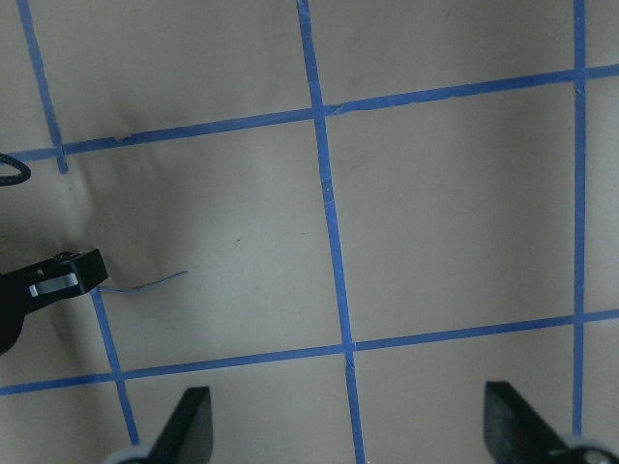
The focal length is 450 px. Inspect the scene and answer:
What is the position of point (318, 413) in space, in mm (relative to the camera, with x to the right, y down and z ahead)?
(8, 197, 489)

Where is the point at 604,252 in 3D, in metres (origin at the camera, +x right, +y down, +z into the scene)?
(0.290, 0.021, 0.445)

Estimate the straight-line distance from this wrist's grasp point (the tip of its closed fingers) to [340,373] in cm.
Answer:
33.1

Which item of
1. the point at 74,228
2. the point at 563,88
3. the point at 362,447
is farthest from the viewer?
the point at 362,447

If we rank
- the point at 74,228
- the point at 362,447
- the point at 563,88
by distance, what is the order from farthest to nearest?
1. the point at 362,447
2. the point at 74,228
3. the point at 563,88

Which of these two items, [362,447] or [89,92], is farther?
[362,447]

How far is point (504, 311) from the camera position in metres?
0.460

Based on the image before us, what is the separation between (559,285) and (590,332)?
0.065m

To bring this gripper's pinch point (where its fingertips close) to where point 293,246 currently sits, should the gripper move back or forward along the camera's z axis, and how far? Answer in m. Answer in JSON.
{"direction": "forward", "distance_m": 0.285}

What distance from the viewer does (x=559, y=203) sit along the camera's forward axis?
1.422 feet

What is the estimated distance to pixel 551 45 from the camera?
0.400 metres

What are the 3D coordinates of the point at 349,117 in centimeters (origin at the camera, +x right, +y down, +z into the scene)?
(3.5, -10.6, 41.5)

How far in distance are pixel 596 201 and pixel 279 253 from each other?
312 mm

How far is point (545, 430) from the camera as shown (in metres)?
0.113

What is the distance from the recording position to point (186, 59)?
404mm

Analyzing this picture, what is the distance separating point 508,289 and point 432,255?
0.283 ft

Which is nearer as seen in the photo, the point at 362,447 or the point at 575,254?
the point at 575,254

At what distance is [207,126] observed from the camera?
1.370 feet

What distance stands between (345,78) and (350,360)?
282mm

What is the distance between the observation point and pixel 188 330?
0.466 m

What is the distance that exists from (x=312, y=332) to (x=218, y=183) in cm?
17.9

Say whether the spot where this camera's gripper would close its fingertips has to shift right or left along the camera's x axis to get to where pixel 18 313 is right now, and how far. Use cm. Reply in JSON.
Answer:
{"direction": "left", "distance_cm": 22.3}

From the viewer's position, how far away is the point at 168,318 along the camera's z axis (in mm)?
463

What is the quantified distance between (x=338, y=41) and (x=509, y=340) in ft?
1.125

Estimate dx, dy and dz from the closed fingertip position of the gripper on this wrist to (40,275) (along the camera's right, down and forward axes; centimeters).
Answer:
(-22.6, -2.3, 19.4)

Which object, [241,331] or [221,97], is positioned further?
[241,331]

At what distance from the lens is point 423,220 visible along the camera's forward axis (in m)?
0.438
